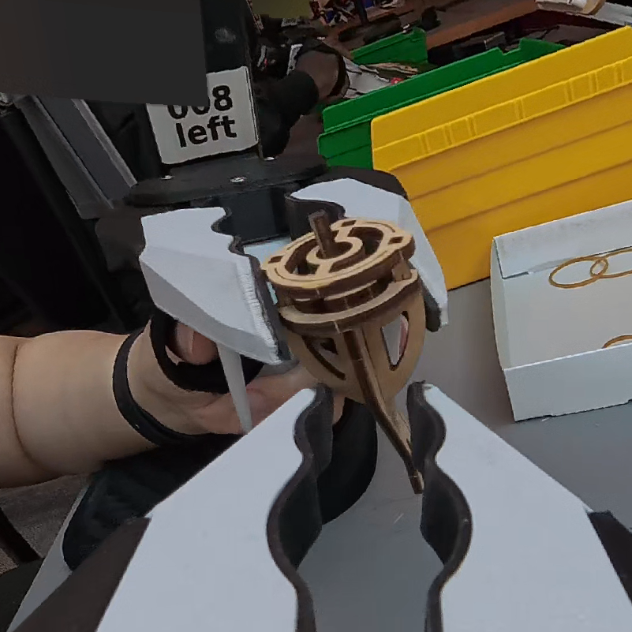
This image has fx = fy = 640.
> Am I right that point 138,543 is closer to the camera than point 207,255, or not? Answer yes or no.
yes
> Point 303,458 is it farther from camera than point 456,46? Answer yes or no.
no
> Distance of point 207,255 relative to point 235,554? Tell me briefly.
Straight line: 0.088 m.
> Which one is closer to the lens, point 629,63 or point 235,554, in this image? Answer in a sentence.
That would be point 235,554.
